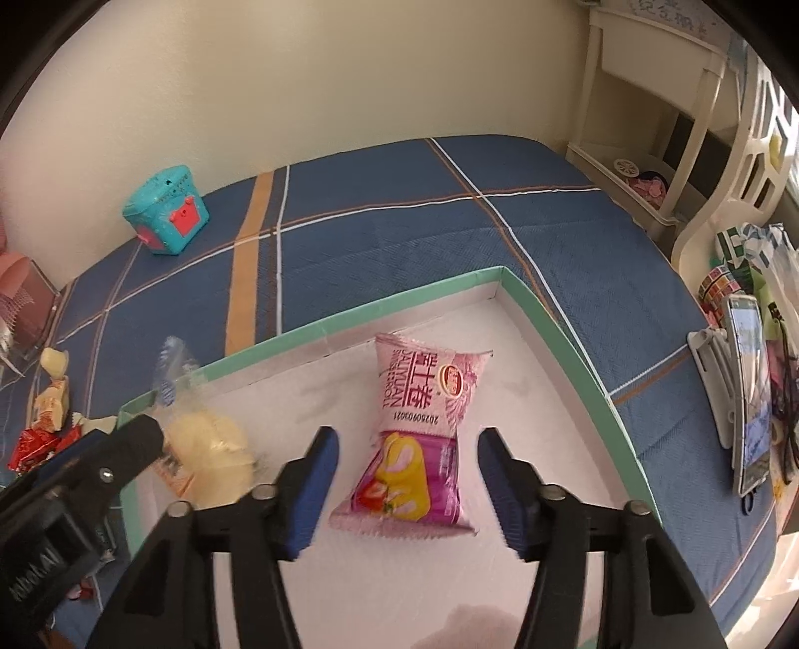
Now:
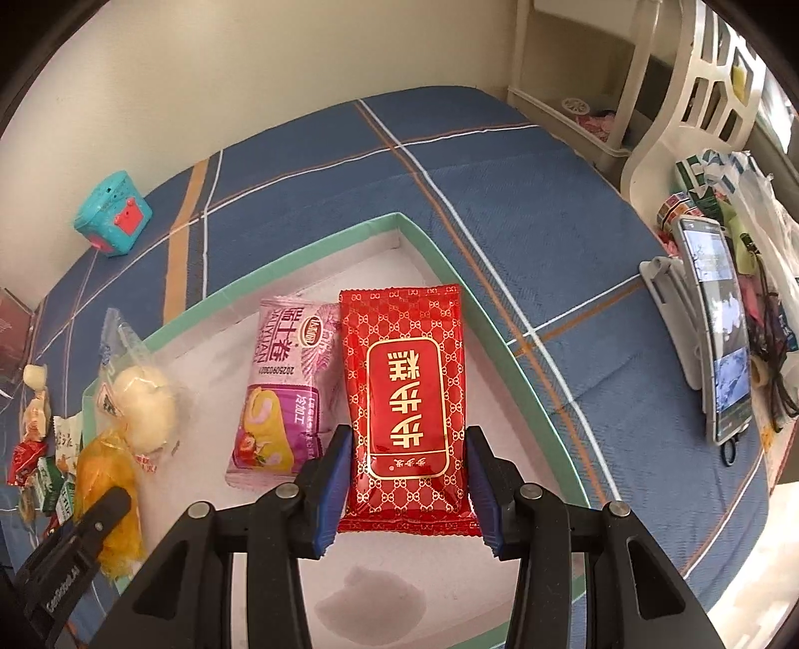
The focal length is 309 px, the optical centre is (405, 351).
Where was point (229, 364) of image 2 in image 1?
[322, 400]
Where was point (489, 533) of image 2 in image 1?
on the gripper
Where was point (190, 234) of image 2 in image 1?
[259, 250]
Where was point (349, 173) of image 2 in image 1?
[437, 217]
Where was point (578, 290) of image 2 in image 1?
[642, 359]
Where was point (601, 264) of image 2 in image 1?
[659, 335]
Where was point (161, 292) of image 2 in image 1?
[223, 306]
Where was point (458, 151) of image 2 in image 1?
[536, 209]
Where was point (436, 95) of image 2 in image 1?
[505, 145]
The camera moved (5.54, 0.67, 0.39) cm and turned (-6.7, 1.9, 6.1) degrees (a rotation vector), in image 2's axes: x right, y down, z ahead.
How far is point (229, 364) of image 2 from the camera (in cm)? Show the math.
Match in image 1: (322, 400)
Lens distortion: too large to triangulate
Depth by eye ~ 17.4 cm
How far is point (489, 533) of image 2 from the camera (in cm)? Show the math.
Match in image 1: it moves with the camera, so can't triangulate
Depth by eye ~ 7.4 cm
